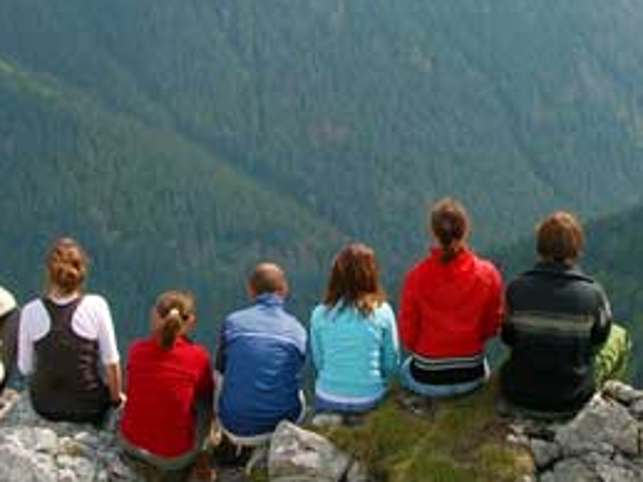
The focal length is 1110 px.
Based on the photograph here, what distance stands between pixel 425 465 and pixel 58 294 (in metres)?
5.88

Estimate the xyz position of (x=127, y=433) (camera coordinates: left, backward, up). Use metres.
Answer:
(2.78, -16.61, -2.81)

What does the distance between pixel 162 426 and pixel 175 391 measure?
0.56 meters

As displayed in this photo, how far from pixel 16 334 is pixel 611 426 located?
9.02 metres

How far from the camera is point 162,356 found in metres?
16.2

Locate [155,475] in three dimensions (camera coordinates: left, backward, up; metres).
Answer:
(2.40, -16.70, -3.45)

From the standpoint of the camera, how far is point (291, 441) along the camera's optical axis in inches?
630

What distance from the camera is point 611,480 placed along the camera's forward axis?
15.5 m

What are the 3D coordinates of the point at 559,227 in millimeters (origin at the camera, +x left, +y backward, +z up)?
(-3375, -15478, 183)

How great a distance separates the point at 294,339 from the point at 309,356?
120 centimetres

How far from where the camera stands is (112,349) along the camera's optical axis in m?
17.2

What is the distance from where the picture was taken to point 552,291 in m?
15.6

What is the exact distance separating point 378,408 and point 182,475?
3.06m

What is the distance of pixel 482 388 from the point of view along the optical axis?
17.2 metres

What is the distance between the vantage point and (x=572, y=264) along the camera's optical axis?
15.6 meters

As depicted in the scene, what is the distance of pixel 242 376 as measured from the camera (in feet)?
54.3

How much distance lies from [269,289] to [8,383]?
5205 mm

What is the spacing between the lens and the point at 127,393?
1636 centimetres
